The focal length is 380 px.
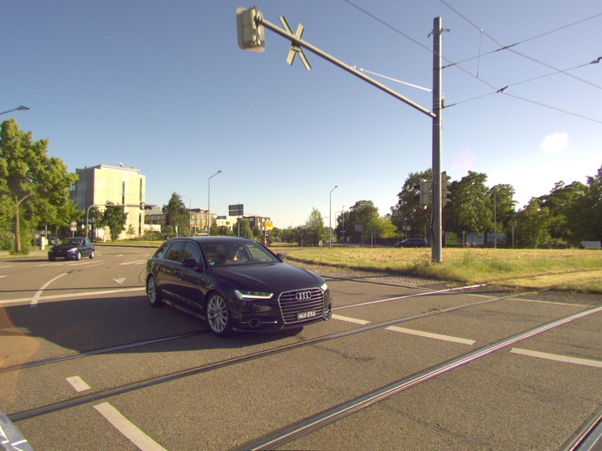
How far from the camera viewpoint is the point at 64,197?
3115cm

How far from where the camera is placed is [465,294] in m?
10.0

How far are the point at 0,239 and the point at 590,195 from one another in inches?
3179

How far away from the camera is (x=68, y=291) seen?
1131cm

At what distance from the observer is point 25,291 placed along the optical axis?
1146cm

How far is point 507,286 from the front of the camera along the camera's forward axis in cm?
1133

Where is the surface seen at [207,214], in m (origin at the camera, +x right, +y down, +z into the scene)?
(-12.92, -1.54, 51.51)

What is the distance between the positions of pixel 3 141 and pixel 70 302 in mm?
27771

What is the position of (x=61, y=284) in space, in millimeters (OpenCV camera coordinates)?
(-8754, 2088, 13377)

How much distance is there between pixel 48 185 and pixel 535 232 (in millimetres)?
68157

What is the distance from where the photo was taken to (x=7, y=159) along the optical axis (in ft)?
91.5

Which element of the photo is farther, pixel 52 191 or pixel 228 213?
pixel 228 213

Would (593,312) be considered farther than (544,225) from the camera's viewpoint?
No

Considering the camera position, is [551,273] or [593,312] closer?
[593,312]

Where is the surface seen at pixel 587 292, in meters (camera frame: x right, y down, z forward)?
(7.16, 1.64, 9.71)

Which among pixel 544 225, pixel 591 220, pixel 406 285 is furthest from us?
pixel 544 225

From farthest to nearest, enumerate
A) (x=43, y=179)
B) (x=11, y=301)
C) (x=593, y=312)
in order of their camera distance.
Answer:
(x=43, y=179)
(x=11, y=301)
(x=593, y=312)

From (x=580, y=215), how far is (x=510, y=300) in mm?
62561

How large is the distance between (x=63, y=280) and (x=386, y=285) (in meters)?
12.8

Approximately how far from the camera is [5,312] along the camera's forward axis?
307 inches

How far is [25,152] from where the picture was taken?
2943 cm

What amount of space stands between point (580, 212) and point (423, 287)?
62.4 m

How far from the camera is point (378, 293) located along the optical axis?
1042 cm
